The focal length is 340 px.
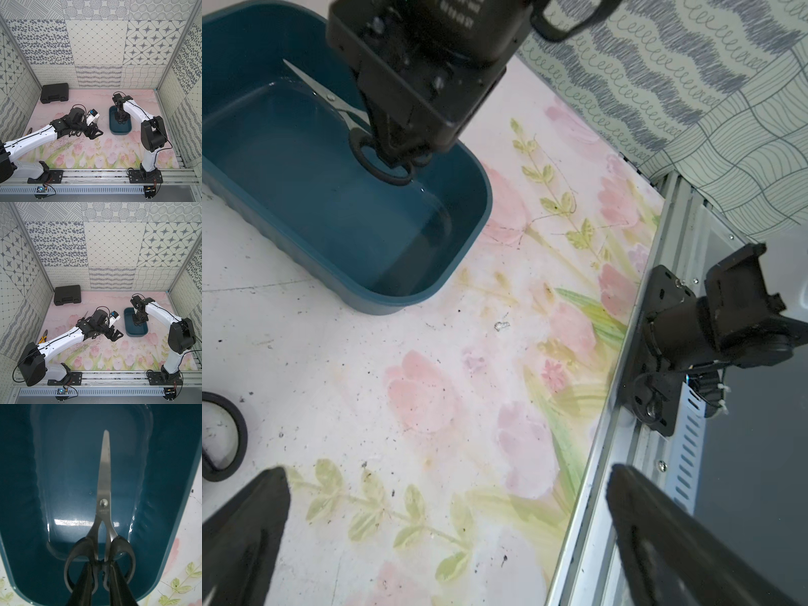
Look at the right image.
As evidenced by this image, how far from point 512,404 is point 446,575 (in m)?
0.129

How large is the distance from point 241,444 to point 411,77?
22.2 centimetres

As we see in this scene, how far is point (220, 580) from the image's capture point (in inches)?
2.47

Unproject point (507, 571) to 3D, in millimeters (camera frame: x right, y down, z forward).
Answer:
(0, 191, 268)

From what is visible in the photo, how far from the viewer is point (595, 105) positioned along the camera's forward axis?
582 mm

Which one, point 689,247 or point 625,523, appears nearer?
point 625,523

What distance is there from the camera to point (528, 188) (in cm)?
41.9

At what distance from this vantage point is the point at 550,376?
1.139 ft

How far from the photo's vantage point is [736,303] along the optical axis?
350 mm

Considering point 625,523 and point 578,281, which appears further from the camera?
point 578,281

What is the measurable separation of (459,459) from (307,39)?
35.4 cm

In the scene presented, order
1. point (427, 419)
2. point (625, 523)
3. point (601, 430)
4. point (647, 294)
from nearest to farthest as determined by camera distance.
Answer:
point (625, 523), point (427, 419), point (601, 430), point (647, 294)

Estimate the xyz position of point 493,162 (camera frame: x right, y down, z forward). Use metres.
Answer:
(-0.016, -0.155, 0.402)

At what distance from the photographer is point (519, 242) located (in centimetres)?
38.2

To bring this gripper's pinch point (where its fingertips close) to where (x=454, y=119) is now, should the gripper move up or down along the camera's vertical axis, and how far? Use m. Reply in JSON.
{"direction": "up", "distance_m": 0.124}

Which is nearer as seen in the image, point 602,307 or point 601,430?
point 601,430

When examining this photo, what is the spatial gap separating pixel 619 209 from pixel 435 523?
1.383 feet

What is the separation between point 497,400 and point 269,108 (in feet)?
1.053

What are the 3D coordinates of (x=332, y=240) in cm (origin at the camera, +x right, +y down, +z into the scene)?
(-14.8, -5.0, 26.9)

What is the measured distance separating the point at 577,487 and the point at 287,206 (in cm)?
34.2

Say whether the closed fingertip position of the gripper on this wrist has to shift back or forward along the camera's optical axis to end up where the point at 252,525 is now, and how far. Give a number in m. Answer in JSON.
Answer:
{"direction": "back", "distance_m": 0.023}

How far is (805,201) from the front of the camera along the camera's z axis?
0.576 meters

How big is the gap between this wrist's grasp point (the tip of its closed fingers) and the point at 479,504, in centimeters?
20.3

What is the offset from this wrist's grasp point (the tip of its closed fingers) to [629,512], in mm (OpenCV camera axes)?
(48, 3, 2)

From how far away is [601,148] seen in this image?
20.65 inches

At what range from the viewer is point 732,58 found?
19.10 inches

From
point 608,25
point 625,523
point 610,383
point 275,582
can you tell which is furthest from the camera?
point 608,25
